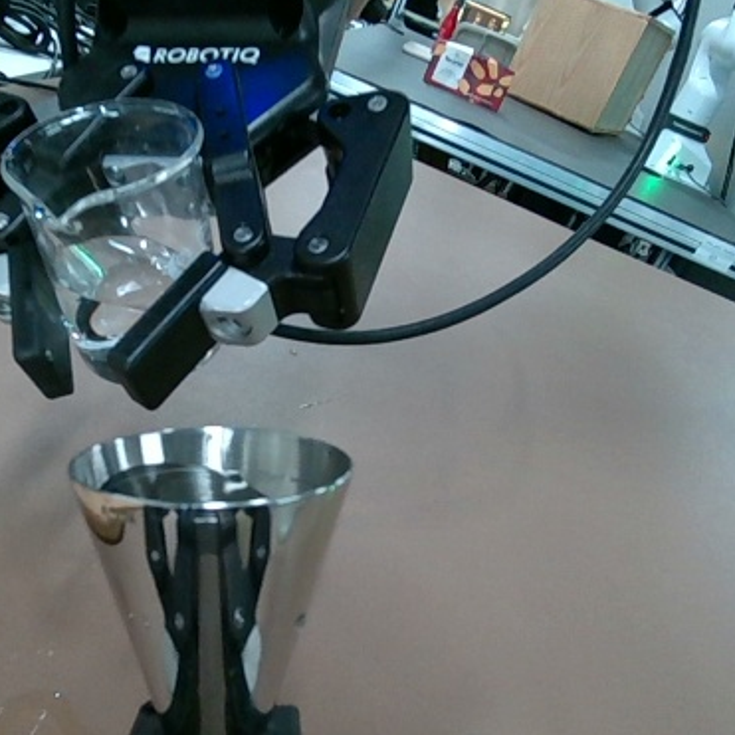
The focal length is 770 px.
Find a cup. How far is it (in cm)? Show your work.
Pixel: (107, 183)
Edges: (46, 262), (206, 193)
Size in pixels = sqrt((206 - 46)**2 + (262 - 193)**2) = 174 px
Physical size ~ 4.5 cm
Depth = focal length * physical size / size in pixels = 770 * 4.5 / 174 = 19.9 cm
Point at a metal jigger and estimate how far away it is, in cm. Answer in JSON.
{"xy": [209, 520], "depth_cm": 11.4}
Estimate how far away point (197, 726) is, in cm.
13.4
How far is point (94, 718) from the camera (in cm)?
23.9
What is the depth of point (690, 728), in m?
0.329
